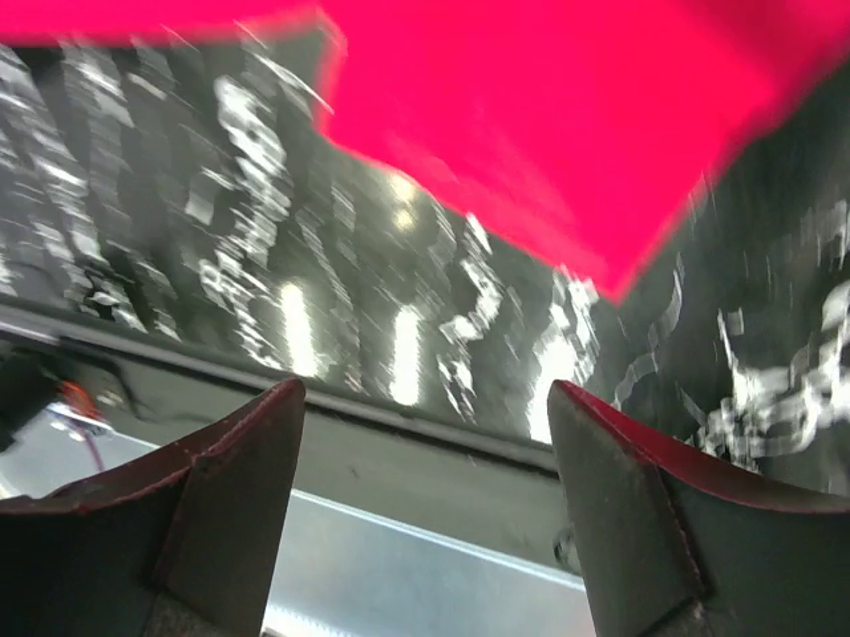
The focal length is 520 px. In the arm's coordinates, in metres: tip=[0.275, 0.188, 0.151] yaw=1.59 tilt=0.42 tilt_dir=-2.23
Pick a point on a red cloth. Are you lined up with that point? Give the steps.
Red cloth: at (565, 120)
Where the gripper would land: (519, 210)
Offset right in the picture ≈ 0.017 m
Offset up in the picture ≈ 0.045 m
Picture right, in the arm's axes = (cos(yaw), sin(yaw)) = (cos(1.59), sin(1.59)) = (-0.019, 1.000)
Picture up, in the arm's axes = (-sin(yaw), cos(yaw)) = (-1.000, -0.019)
Move = offset right × picture right + offset up × picture up = 0.017 × (-0.019, 1.000) + 0.045 × (-1.000, -0.019) = (-0.045, 0.016) m
Goal = tip + move = (0.275, 0.188) + (-0.045, 0.016) = (0.230, 0.204) m
Length of the move = √((-0.045)² + 0.016²) = 0.048 m
Lined up (within 0.02 m)? 0.048 ≥ 0.02, so no
